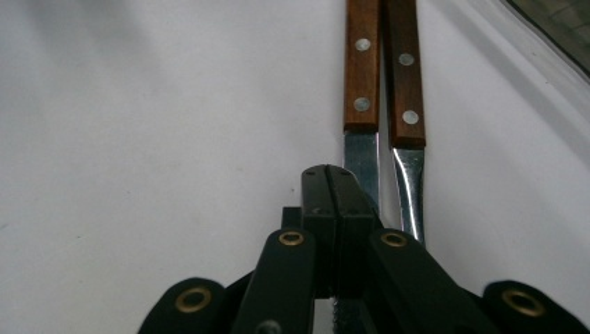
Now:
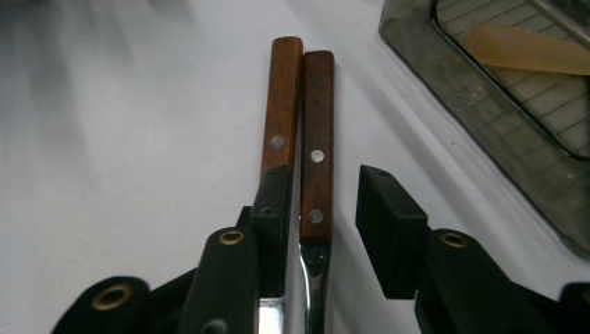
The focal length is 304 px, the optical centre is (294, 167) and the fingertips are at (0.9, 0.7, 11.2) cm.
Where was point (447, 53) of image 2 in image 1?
out of view
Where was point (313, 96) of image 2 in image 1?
[393, 1]
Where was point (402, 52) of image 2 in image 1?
out of view
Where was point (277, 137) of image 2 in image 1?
[362, 40]
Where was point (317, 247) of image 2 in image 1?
[411, 149]
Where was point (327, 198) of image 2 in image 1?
[419, 100]
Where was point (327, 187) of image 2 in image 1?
[419, 89]
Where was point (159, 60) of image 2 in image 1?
out of view
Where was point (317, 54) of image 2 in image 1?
out of view
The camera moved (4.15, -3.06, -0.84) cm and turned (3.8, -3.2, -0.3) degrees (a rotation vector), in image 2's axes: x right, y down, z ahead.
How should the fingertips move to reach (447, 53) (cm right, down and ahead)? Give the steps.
In image 1: out of view, so can't triangulate
Depth by eye ≈ 12.9 cm
Right of the camera = (x − centre x) × depth / focal length = (447 − 294) × 12.9 / 304 = 6.5 cm
Down from the camera = (y − centre y) × depth / focal length = (53 − 167) × 12.9 / 304 = -4.8 cm
Offset = (right, down, depth) − fingertips = (6.5, -4.8, 12.9) − (0.9, 0.7, 11.2) = (5.6, -5.5, 1.7) cm
Between the fingers? no
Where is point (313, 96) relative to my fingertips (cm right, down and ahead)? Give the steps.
In image 1: (393, 1)
Lens distortion: small
Without the rotation = (393, 1) rotated by (-3.8, 3.2, 0.3) degrees = (409, 24)
Disparity in x = 409 − 313 = 96 px
Pixels from centre = 409 − 294 = 115 px
Depth = (focal length × move right − pixels from centre × move ahead) / disparity = (304 × 4.15 − 115 × (-0.84)) / 96 = (1261.6 − (-96.6)) / 96 = 1358.2 / 96 = 14.1 cm
Right of the camera = (x − centre x) × depth / focal length = (313 − 294) × 14.1 / 304 = 0.9 cm
Down from the camera = (y − centre y) × depth / focal length = (96 − 167) × 14.1 / 304 = -3.3 cm
Offset = (right, down, depth) − fingertips = (0.9, -3.3, 14.1) − (0.9, 0.7, 11.2) = (0.0, -4.0, 2.9) cm
Between the fingers? no
